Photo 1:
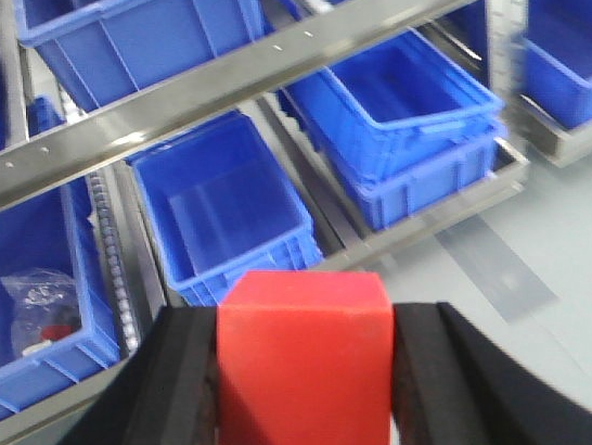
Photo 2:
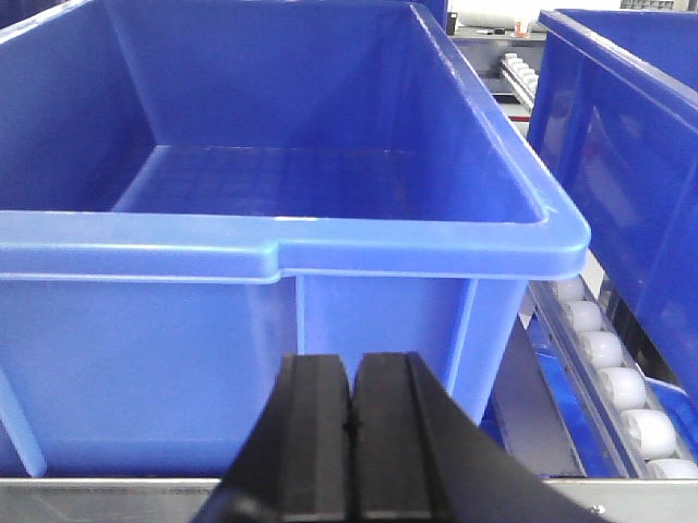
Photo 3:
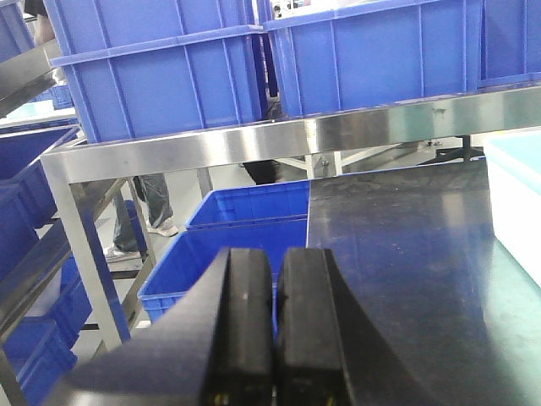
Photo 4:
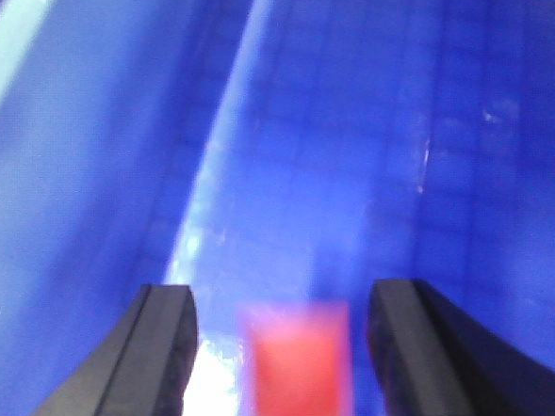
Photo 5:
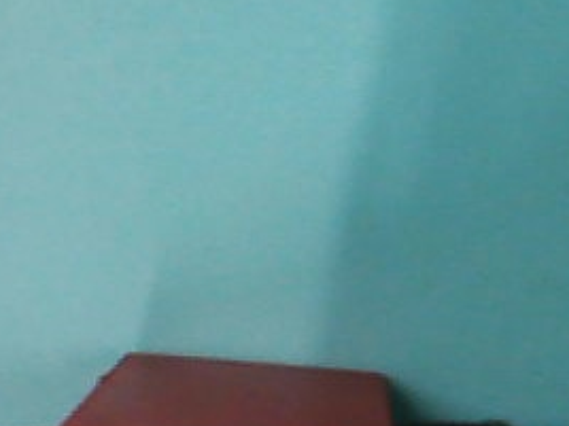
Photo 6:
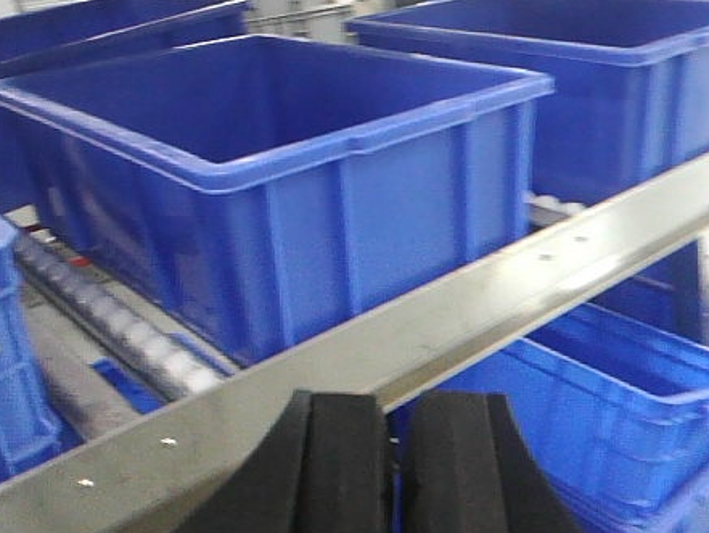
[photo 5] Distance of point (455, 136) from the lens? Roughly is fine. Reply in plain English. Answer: Judging by eye, point (455, 136) is 142 millimetres from the camera.
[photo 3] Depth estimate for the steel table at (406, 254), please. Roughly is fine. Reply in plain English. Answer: The range from the camera to the steel table at (406, 254) is 432 millimetres.
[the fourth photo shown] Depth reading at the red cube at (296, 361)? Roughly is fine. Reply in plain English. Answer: Measured from the camera, the red cube at (296, 361) is 168 millimetres away.
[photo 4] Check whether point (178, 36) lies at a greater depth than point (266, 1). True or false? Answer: false
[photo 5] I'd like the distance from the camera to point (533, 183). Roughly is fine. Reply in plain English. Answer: In camera coordinates, point (533, 183) has a depth of 141 millimetres.
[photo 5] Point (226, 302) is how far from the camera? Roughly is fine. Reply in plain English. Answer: The range from the camera to point (226, 302) is 147 millimetres.
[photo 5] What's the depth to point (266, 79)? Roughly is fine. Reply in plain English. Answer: The depth of point (266, 79) is 144 millimetres.
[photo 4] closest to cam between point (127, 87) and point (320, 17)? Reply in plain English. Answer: Of the two, point (127, 87) and point (320, 17), the one nearest the camera is point (127, 87).
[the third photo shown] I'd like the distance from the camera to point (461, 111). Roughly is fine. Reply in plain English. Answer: The range from the camera to point (461, 111) is 618 millimetres.
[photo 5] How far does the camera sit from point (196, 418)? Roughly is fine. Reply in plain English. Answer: In camera coordinates, point (196, 418) has a depth of 114 millimetres.
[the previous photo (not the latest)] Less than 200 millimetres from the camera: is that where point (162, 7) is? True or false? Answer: true
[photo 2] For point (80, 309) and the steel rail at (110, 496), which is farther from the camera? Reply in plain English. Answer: Out of point (80, 309) and the steel rail at (110, 496), the one further from the camera is the steel rail at (110, 496).
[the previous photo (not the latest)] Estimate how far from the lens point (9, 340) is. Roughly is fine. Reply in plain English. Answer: The range from the camera to point (9, 340) is 151 millimetres.
